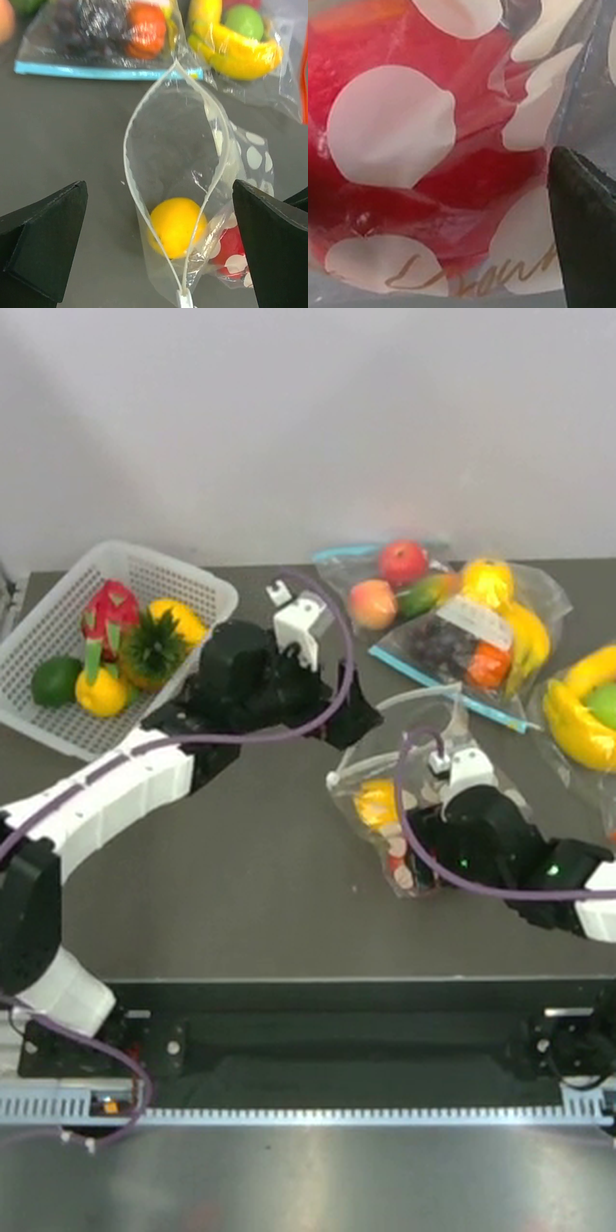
<question>From the camera, how far is the point at column 458, row 15? Answer in cm.</question>
<answer>13.5 centimeters.</answer>
<question>If you measured straight from the point at column 379, row 168 to the point at column 552, row 24 with a ruler, what would you get? Answer in cm.</question>
<answer>5.1 centimeters.</answer>
<question>What's the distance from my viewpoint to the point at column 475, row 264? Answer in cm.</question>
<answer>15.1 centimeters.</answer>
<question>Please verify whether the lens is less than 8 centimeters from the point at column 379, row 168. (Y/N)</question>
<answer>N.</answer>
<question>What's the distance to the point at column 418, row 211 from the camera position? Answer in cm.</question>
<answer>14.2 centimeters.</answer>
<question>depth of the point at column 552, row 24
Answer in cm.</question>
<answer>14.0 centimeters.</answer>
